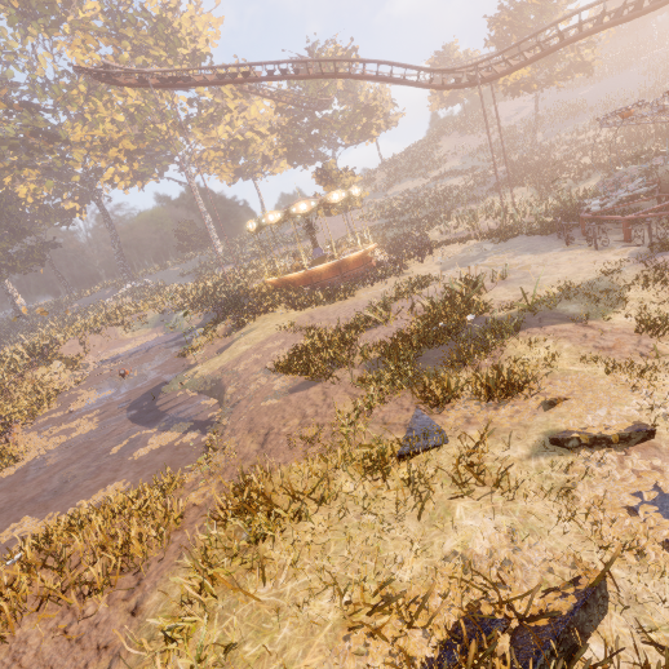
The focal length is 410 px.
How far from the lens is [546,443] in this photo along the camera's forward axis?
5.44 m

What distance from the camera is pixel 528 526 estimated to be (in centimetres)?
433

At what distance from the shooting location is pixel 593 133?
42.2 m

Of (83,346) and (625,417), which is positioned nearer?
(625,417)

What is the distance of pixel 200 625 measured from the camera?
4140 millimetres

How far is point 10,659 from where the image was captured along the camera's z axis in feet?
16.0

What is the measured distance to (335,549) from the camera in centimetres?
456

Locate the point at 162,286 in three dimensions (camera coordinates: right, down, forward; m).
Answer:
(-21.80, -6.14, 52.87)

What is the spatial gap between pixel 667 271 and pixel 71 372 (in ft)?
98.3

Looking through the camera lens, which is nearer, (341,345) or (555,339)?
(555,339)

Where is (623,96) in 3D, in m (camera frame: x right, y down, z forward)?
(31.92, -26.33, 45.29)

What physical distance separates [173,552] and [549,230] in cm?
1970

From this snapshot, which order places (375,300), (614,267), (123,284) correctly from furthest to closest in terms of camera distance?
(123,284)
(375,300)
(614,267)

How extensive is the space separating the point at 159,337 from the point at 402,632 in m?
30.5

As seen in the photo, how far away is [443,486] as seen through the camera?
206 inches

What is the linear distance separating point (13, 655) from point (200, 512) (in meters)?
2.75

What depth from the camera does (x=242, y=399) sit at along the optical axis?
11.2m

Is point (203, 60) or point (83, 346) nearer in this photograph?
point (83, 346)

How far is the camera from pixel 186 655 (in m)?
3.82

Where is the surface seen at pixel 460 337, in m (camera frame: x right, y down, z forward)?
(3.04, 0.08, 9.88)

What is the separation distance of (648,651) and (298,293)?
21.1 m

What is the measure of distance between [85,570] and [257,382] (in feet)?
20.6

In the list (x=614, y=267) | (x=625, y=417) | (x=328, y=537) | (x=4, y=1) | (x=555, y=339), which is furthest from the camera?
(x=4, y=1)
